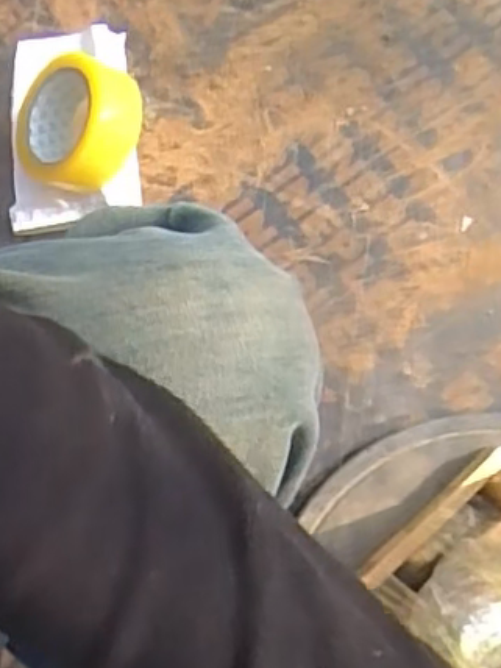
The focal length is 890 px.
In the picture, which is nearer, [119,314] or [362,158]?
[119,314]

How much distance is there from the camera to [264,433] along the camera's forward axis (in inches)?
11.93

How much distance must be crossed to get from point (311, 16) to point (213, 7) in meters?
0.098

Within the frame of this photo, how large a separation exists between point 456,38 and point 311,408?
0.662 meters

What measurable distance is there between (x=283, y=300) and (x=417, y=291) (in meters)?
0.520

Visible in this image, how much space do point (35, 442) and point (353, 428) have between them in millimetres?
572

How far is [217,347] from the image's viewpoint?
0.290m

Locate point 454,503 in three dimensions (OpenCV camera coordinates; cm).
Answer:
(15.7, 13.0, 72.5)

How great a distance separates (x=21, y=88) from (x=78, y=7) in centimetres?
10.6

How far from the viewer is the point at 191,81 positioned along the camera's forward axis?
83.1 cm

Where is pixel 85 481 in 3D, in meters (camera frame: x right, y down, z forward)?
(-0.044, 0.039, 0.237)

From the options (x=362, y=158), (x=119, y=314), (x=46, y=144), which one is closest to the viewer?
(x=119, y=314)

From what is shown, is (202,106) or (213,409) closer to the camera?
(213,409)

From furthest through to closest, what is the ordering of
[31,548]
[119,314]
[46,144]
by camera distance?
[46,144] → [119,314] → [31,548]

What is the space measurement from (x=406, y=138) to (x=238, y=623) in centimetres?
67.7

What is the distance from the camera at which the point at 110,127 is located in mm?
695

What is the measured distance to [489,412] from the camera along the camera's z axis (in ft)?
2.602

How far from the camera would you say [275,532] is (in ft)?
0.849

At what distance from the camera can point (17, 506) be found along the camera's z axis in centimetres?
23.3

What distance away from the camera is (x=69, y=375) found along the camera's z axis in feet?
0.812

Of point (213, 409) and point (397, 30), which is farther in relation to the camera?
point (397, 30)

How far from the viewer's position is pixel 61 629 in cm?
24.4

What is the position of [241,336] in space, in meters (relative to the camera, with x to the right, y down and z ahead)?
(-0.003, 0.000, 0.295)
